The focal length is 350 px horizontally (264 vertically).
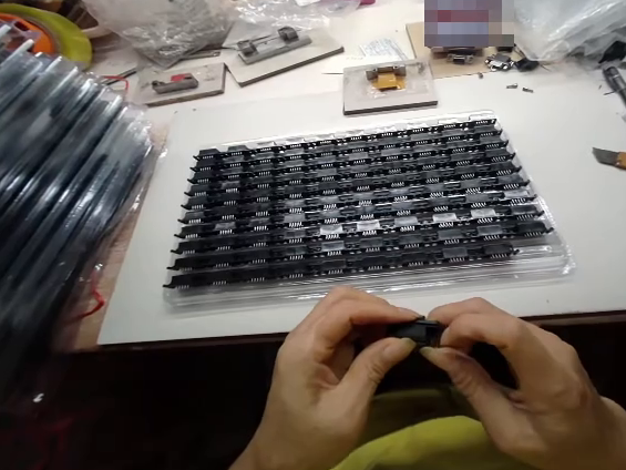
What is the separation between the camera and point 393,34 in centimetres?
40.9

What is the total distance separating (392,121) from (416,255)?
18.2 centimetres

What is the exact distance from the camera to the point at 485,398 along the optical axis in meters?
0.195

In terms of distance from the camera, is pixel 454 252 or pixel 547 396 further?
pixel 454 252

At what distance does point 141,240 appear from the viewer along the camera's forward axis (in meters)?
0.364

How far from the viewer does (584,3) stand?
10.46 inches

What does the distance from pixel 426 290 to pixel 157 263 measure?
23.2cm

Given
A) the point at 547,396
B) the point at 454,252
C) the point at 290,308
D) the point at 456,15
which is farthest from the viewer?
the point at 456,15

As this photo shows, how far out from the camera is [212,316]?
320 millimetres

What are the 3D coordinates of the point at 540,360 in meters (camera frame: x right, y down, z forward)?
(0.102, 0.074, 0.162)

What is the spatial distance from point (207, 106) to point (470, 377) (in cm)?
44.3

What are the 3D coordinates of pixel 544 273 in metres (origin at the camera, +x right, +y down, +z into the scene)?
(0.178, 0.040, 0.258)

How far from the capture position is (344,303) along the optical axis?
0.714 ft

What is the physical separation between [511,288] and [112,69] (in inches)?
25.13

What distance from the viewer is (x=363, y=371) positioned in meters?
0.211

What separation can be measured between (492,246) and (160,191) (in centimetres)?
32.1

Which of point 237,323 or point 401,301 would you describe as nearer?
point 401,301

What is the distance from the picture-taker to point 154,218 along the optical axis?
1.191ft

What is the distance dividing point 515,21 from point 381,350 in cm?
47.4

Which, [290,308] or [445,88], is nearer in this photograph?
[290,308]

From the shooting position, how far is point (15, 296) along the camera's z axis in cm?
32.4

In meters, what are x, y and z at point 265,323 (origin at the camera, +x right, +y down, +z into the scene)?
(-0.034, 0.087, 0.306)

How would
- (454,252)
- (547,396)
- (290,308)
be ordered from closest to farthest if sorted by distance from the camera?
(547,396)
(454,252)
(290,308)
